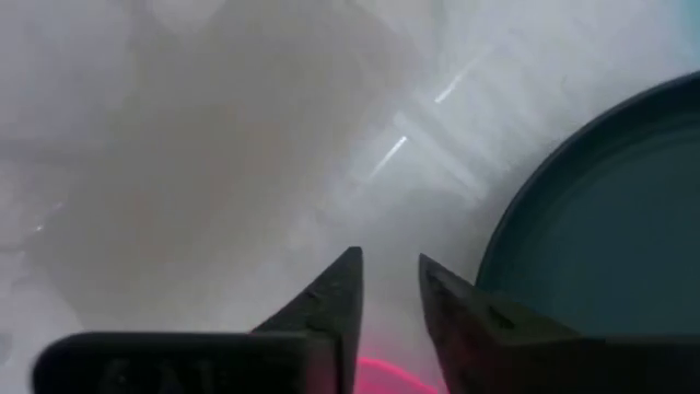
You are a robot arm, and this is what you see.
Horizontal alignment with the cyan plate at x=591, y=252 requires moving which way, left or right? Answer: Right.
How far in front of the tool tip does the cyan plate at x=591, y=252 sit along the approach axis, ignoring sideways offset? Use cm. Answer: About 3.2 cm.
